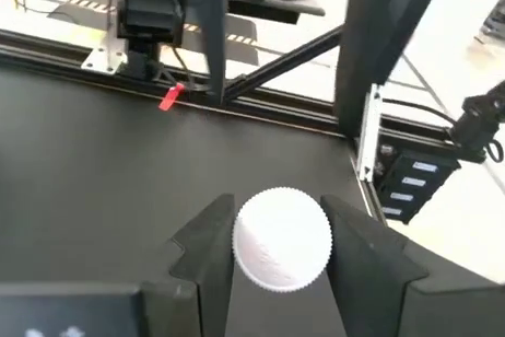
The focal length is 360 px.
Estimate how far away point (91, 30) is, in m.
0.66
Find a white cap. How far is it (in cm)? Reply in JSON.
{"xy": [282, 235], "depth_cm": 9.1}
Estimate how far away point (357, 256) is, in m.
0.08
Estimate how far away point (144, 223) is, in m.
0.38
